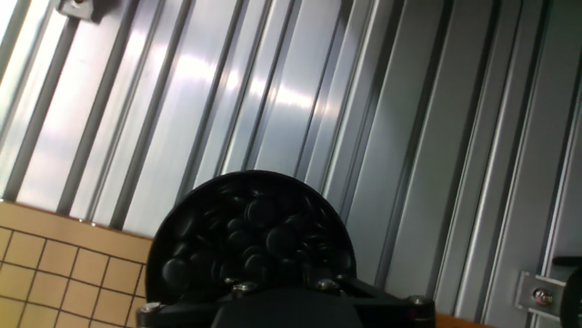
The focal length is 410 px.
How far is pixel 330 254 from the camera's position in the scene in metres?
0.265

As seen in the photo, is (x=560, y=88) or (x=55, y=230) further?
(x=560, y=88)

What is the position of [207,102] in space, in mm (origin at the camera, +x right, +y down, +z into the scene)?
(-66, -44, 316)

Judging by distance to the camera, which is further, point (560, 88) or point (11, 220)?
point (560, 88)

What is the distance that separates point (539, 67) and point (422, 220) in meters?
0.160

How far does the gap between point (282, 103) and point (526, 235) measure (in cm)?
21.7

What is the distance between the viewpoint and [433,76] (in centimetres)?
33.1

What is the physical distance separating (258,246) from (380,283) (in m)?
0.105

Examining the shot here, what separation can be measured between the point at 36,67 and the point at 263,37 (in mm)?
172

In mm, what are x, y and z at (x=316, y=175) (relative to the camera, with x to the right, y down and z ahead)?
(18, 12, 316)

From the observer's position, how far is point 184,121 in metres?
0.313

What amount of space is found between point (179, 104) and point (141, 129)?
0.112ft

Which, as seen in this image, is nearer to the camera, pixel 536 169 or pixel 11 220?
pixel 11 220

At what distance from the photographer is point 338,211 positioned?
31.4 centimetres

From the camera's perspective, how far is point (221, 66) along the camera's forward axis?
320mm

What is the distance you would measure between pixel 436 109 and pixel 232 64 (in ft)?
0.544

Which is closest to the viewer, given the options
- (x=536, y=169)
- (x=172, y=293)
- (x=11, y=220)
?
(x=172, y=293)

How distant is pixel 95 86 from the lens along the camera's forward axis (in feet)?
1.024

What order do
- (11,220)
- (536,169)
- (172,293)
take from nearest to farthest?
(172,293), (11,220), (536,169)

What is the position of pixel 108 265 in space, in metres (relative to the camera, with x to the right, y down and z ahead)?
(-0.132, 0.075, 0.294)

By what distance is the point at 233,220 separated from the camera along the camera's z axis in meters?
0.264

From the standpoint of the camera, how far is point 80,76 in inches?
12.29

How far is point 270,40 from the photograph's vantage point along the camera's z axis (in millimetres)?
325
